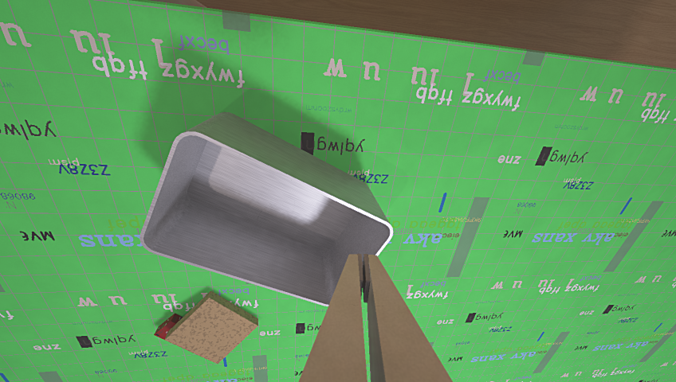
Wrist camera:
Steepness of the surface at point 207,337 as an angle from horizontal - 11°
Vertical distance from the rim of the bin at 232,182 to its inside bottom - 3.4 inches
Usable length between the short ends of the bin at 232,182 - 7.3 inches
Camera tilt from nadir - 27°
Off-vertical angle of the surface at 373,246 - 0°
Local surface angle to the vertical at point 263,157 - 0°
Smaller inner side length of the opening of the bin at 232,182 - 4.3 inches
